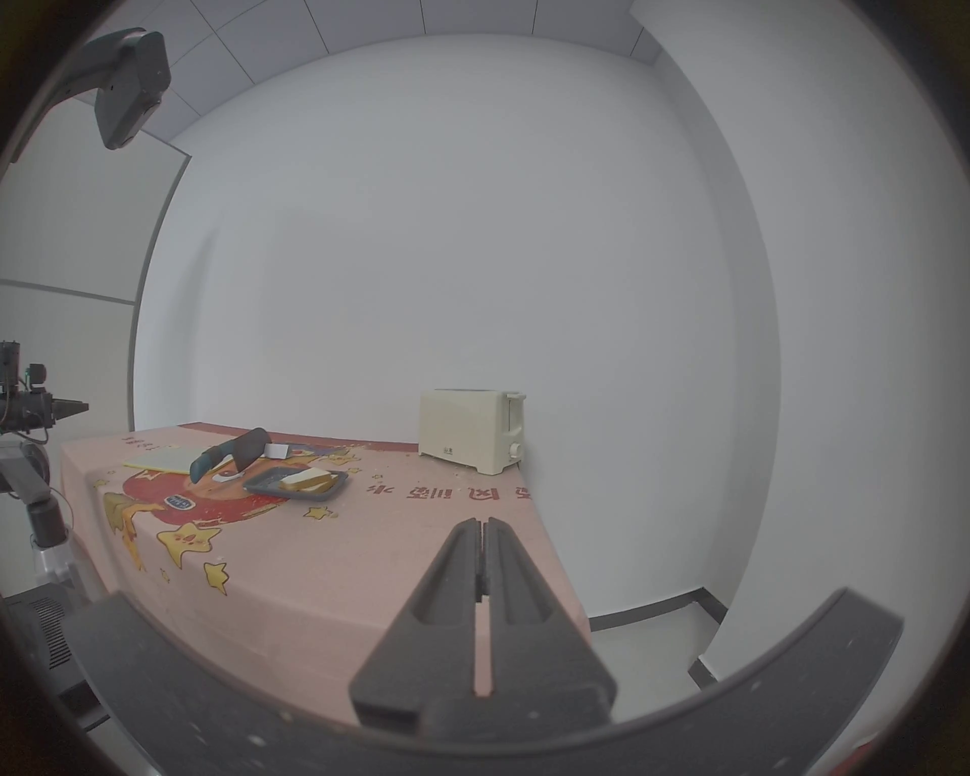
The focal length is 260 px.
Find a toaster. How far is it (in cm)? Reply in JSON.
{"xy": [476, 429], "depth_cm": 51.1}
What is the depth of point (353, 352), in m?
0.736
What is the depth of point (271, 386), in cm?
73.0
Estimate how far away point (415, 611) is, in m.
0.050
